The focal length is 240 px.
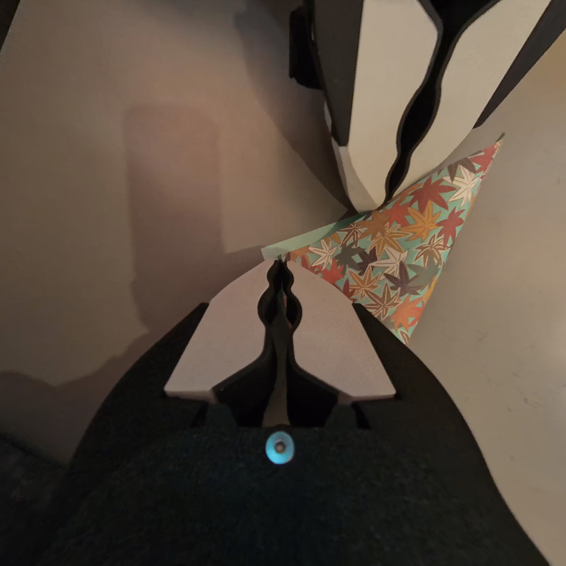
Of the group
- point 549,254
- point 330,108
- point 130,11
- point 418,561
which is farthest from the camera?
point 549,254

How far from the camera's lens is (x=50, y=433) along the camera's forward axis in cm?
13.8

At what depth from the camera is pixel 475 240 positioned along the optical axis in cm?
16.1

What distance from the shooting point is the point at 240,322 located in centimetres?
8.5

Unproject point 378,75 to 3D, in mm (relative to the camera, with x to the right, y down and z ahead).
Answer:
(33, -71, 82)

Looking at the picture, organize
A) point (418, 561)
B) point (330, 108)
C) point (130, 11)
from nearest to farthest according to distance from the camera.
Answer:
point (418, 561)
point (330, 108)
point (130, 11)

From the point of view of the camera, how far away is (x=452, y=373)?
6.58 inches

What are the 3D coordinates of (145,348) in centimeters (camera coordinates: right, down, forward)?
(-8.2, 3.9, 14.1)

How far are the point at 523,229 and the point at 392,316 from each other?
132mm

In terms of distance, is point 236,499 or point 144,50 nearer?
point 236,499

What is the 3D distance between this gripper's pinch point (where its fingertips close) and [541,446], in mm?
242

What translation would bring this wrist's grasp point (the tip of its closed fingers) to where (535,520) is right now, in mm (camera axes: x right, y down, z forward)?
(197, 196, 42)

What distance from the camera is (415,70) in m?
0.08

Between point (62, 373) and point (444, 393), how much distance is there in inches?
7.34

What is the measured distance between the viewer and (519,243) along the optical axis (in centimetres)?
16.5

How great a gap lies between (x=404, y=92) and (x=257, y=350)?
0.11 metres

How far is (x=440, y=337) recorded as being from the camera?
16.4 centimetres

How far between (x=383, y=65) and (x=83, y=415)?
0.22m

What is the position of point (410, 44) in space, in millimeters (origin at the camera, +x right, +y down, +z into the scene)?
(41, -77, 76)

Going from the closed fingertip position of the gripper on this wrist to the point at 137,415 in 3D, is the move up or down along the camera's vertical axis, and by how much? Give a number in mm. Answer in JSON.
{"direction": "down", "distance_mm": 43}

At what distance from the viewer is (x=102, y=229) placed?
0.13m

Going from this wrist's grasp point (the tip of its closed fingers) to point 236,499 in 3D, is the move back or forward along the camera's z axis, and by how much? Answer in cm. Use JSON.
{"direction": "back", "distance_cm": 10.1}

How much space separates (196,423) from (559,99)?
0.28 meters

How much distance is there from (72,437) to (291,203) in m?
0.19

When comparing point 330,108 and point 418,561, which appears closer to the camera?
point 418,561

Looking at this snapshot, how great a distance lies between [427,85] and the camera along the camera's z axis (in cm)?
9.4

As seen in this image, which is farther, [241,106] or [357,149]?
[241,106]
